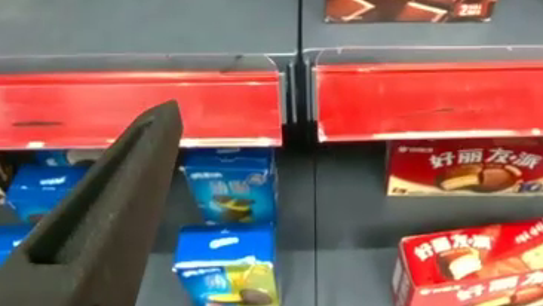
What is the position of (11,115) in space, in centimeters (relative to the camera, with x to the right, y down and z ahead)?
(-13.2, -2.0, 26.7)

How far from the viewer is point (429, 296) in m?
0.486

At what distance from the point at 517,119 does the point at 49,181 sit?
19.00 inches

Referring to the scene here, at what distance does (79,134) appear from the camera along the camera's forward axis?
0.270 meters

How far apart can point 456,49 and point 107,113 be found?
0.183 m

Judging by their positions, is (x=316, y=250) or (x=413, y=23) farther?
(x=316, y=250)

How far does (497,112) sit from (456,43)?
1.68 inches

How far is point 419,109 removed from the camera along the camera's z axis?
9.71 inches

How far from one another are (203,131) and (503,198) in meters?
0.496

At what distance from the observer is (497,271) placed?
1.542ft

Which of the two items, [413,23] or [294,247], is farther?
[294,247]

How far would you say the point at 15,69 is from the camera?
0.262m

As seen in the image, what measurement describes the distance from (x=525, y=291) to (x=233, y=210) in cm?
34.3

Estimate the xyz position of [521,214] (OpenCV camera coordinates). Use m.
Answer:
(0.326, 0.081, 0.600)

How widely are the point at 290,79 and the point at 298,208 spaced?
0.413m

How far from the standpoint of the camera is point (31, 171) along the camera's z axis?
569 millimetres

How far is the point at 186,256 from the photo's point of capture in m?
0.493

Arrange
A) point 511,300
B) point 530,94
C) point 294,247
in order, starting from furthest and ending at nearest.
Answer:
point 294,247
point 511,300
point 530,94

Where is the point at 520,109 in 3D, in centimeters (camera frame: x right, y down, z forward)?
(13.1, -2.3, 24.2)

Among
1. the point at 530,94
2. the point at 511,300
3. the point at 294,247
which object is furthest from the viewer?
the point at 294,247

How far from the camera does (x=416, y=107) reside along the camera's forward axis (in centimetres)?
24.7

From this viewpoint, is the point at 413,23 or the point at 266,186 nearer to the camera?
the point at 413,23

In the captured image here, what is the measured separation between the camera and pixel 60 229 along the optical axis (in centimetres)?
8.7
